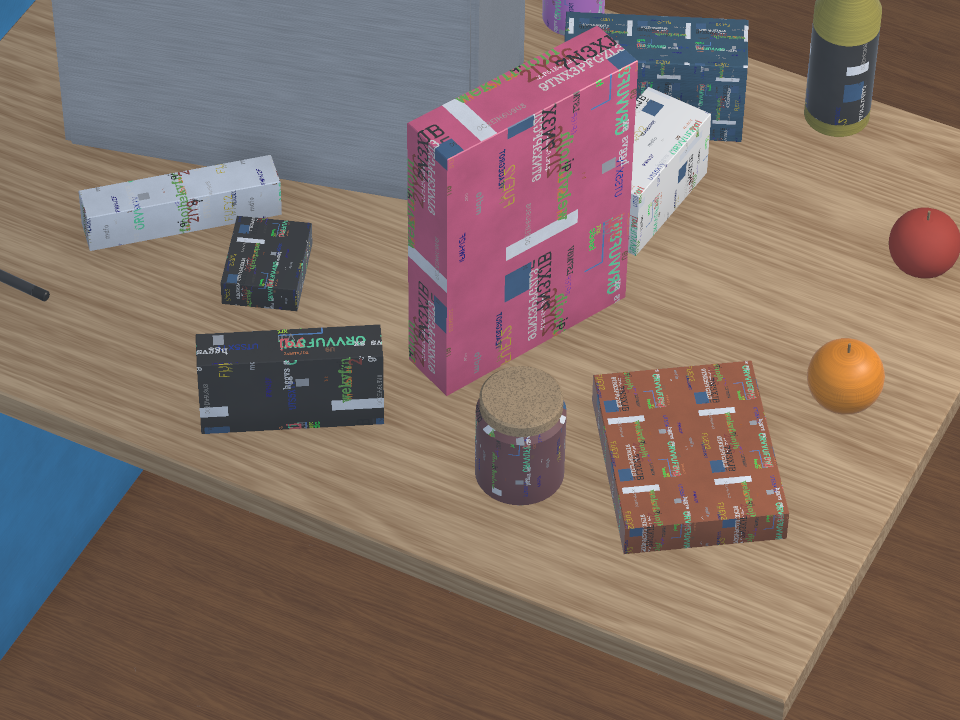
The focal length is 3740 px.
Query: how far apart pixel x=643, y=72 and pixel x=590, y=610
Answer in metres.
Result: 0.58 metres
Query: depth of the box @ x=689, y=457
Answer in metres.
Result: 3.23 metres
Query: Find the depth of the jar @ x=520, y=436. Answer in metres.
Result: 3.17 metres
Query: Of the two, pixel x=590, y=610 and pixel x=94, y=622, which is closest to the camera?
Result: Pixel x=590, y=610
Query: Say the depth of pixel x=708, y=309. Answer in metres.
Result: 3.40 metres
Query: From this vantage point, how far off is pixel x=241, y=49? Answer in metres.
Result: 3.40 metres
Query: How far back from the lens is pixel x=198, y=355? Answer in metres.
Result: 3.23 metres
